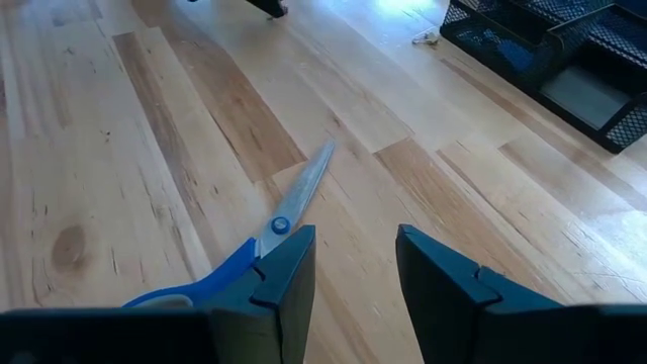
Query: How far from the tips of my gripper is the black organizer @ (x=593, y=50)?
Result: roughly 36.6 cm
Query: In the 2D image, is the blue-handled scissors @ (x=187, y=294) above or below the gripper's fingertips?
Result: below
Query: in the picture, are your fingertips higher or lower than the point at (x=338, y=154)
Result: lower
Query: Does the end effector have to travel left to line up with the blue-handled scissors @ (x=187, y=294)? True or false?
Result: true
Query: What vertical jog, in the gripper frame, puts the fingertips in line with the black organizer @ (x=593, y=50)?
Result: up by 6.6 cm
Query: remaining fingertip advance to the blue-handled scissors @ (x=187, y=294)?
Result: roughly 4.3 cm
